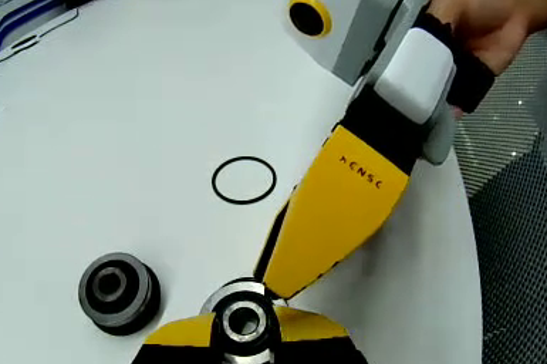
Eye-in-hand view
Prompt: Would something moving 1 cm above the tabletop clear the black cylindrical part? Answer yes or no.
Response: No.

